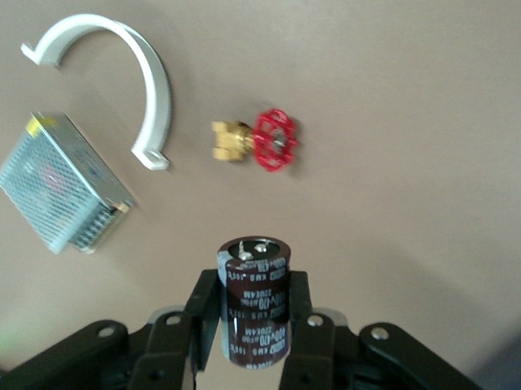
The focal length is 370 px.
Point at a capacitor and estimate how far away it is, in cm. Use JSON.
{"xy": [252, 305], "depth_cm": 14.5}
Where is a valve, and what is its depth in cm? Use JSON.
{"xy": [256, 138], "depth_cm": 29.0}
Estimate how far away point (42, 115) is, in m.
0.386
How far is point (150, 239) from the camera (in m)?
0.398
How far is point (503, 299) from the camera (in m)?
0.295
